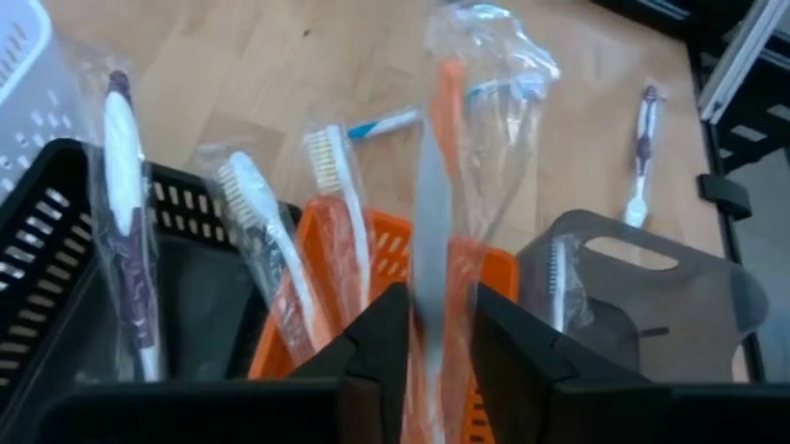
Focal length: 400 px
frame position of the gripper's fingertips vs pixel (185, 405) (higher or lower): Higher
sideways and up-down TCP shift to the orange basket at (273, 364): Left 61 millimeters / down 54 millimeters
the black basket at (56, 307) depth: 188 millimeters
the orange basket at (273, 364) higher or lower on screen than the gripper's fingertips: Lower
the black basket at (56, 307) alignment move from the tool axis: Left 173 millimeters / down 45 millimeters
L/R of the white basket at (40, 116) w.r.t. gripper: Left
